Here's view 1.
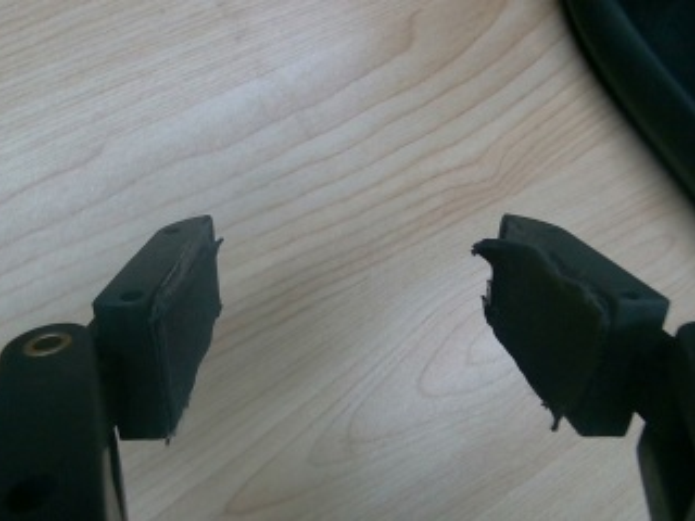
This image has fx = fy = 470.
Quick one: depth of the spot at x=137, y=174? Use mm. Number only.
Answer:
164
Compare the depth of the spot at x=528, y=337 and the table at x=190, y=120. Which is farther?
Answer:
table at x=190, y=120
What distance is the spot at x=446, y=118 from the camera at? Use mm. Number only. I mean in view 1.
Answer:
190
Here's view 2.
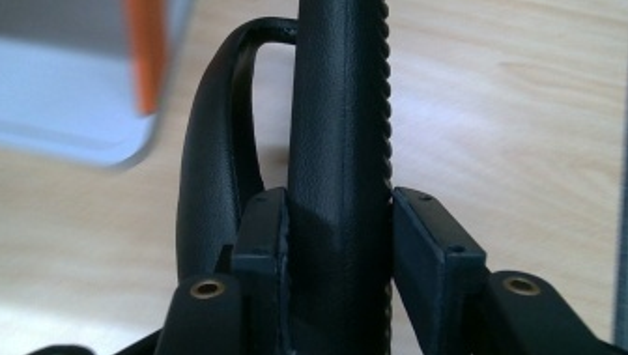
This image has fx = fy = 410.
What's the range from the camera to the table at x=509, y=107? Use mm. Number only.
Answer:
242
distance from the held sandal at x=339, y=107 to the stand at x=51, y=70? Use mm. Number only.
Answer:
202
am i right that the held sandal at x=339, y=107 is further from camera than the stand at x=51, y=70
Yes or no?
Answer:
no
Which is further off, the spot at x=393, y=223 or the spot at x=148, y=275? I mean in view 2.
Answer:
spot at x=148, y=275
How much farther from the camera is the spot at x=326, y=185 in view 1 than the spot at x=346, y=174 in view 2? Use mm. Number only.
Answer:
78
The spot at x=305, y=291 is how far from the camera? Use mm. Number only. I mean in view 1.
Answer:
168
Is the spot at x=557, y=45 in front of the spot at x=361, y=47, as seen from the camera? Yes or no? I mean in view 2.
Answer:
no
